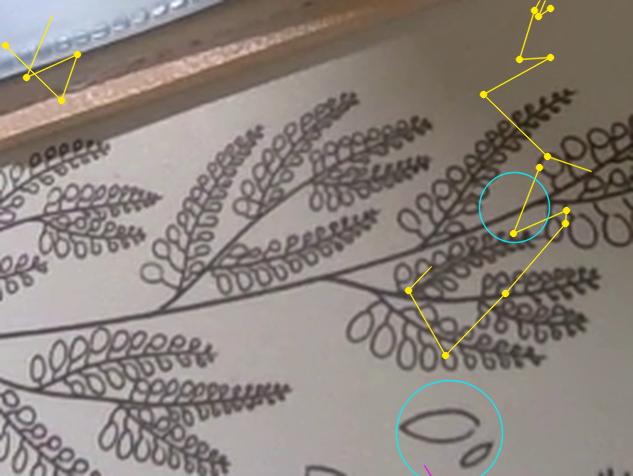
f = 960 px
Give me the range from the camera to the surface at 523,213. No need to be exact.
8 centimetres
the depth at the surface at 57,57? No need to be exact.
10 centimetres
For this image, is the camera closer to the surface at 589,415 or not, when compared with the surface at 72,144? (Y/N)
Y
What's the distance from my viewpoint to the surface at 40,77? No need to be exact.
10 centimetres
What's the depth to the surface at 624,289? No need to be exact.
8 centimetres
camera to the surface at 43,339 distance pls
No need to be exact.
9 centimetres
